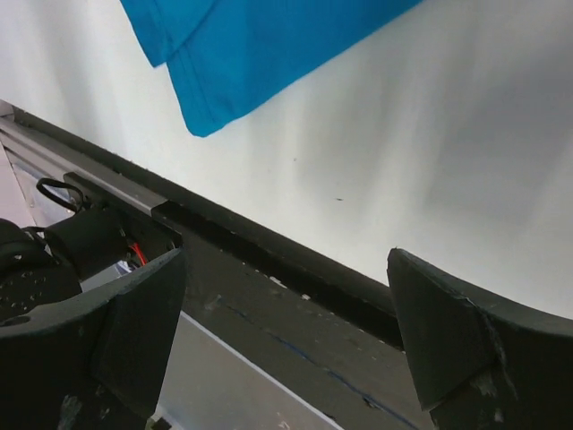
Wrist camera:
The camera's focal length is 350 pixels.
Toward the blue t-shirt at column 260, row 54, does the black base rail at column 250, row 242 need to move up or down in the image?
Up
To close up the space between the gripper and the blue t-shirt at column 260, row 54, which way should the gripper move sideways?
Left
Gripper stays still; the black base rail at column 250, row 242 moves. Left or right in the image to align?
Right
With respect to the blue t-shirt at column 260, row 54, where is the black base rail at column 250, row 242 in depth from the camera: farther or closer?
Farther
